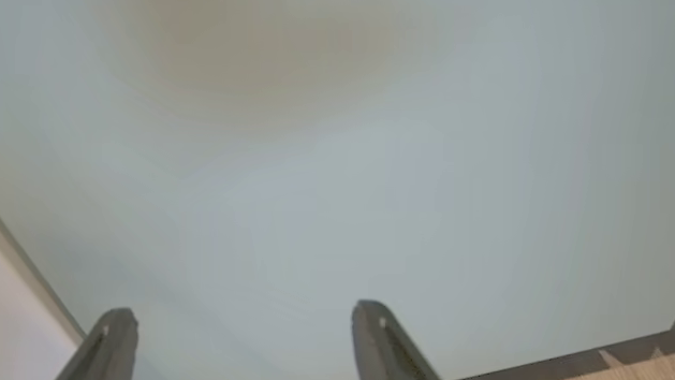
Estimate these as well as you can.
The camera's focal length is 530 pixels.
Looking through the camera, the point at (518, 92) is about 26.7 centimeters away.
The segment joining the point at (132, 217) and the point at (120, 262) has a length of 3.3 centimeters.
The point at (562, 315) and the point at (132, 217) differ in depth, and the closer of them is the point at (132, 217).
